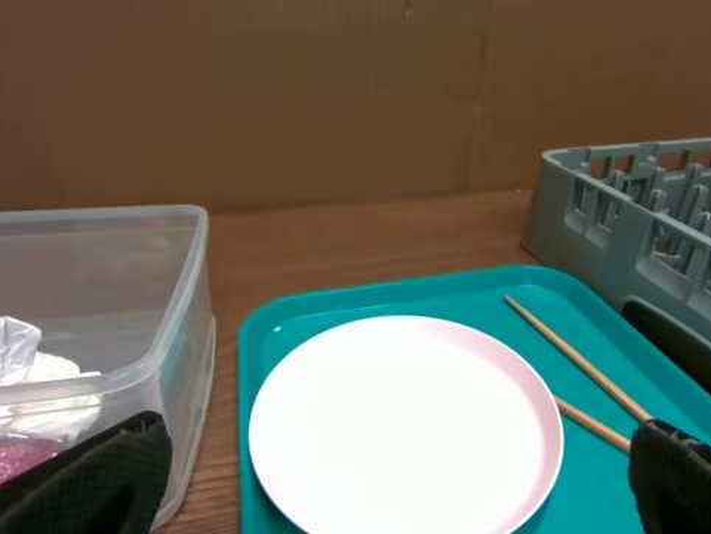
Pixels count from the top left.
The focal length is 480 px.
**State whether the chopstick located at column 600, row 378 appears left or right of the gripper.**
I'd say right.

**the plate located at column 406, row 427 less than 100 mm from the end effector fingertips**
no

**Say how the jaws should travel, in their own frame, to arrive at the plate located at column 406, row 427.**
In the end effector's own frame, reaching the plate located at column 406, row 427 takes a move of 0.003 m to the right, 0.151 m down and 0.157 m forward.

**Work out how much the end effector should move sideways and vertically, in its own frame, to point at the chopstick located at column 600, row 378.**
It's 0.144 m to the right and 0.152 m down.

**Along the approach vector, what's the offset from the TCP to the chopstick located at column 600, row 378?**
I'd say 0.206 m.

